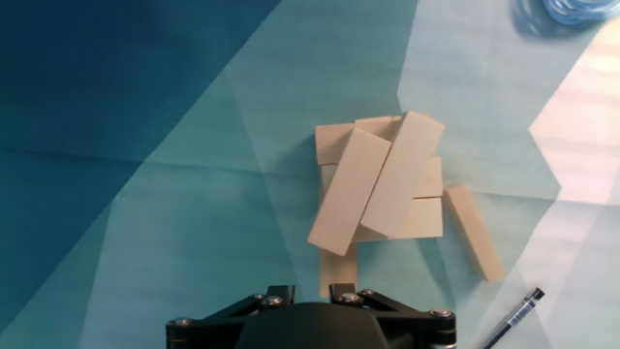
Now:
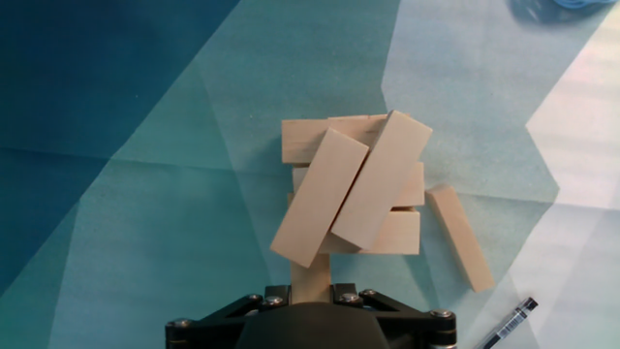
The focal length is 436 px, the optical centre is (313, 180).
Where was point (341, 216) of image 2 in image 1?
[369, 208]
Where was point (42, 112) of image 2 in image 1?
[78, 118]
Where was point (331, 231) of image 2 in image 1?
[361, 222]
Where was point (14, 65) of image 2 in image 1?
[52, 73]
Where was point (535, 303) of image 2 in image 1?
[542, 293]
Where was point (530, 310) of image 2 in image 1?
[537, 300]
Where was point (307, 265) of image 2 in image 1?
[343, 253]
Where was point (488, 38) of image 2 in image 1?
[494, 50]
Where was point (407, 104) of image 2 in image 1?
[421, 109]
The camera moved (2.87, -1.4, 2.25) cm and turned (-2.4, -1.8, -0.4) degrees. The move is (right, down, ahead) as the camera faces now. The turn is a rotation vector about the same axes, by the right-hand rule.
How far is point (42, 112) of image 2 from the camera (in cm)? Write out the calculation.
In image 1: (78, 118)
Lens distortion: small
Corrected for the turn = (78, 118) rotated by (2.4, 1.8, 0.4) degrees = (94, 99)
Disparity in x = 94 - 42 = 52 px
Pixels from centre = 94 - 313 = -219 px
Depth = (focal length × move right - pixels from centre × move ahead) / disparity = (436 × 2.87 - (-219) × 2.25) / 52 = (1251.32 - (-492.75)) / 52 = 1744.07 / 52 = 33.5 cm
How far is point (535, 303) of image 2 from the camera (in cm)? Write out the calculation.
In image 1: (542, 293)
Lens distortion: small
Corrected for the turn = (542, 293) rotated by (2.4, 1.8, 0.4) degrees = (557, 277)
Disparity in y = 277 - 303 = -26 px
Pixels from centre = 277 - 180 = 97 px
Depth = (focal length × move down - pixels from centre × move ahead) / disparity = (436 × (-1.4) - 97 × 2.25) / (-26) = (-610.4 - 218.25) / (-26) = -828.65 / (-26) = 31.9 cm
